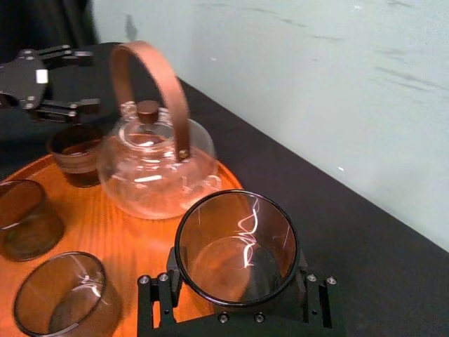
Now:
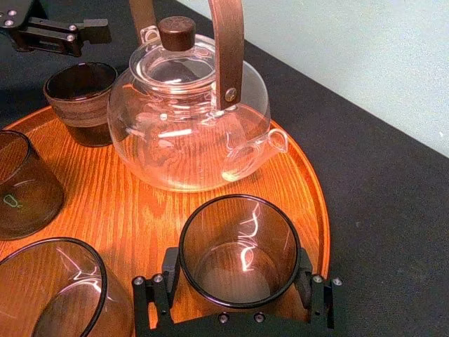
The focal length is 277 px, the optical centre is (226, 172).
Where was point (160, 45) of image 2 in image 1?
[136, 117]
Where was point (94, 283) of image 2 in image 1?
[93, 287]
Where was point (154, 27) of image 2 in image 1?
[132, 102]
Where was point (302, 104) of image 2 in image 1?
[246, 148]
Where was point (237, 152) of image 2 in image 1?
[192, 189]
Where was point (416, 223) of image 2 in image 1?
[318, 232]
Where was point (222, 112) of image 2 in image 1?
[179, 164]
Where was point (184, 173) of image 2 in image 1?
[155, 206]
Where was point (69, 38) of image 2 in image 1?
[71, 114]
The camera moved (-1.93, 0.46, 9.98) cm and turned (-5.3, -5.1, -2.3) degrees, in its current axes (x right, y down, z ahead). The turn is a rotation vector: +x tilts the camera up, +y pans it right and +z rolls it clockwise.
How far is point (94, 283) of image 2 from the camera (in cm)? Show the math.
Same point in image 1: (93, 287)
Lens distortion: small
With the camera's turn undone = (93, 287) rotated by (5.3, 5.1, 2.3) degrees = (122, 250)
Disparity in y = 250 - 283 = -33 px
Pixels from centre = 250 - 172 = 78 px
Depth = (focal length * move down - pixels from centre * move ahead) / disparity = (277 * 0.46 - 78 * 9.98) / (-33) = (127.42 - 778.44) / (-33) = -651.02 / (-33) = 19.7 cm
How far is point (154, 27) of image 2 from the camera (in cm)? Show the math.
Same point in image 1: (132, 102)
Lens distortion: small
With the camera's turn undone = (132, 102) rotated by (5.3, 5.1, 2.3) degrees = (160, 73)
Disparity in y = 73 - 27 = 46 px
Pixels from centre = 73 - 172 = -99 px
Depth = (focal length * move down - pixels from centre * move ahead) / disparity = (277 * 0.46 - (-99) * 9.98) / 46 = (127.42 - (-988.02)) / 46 = 1115.44 / 46 = 24.2 cm
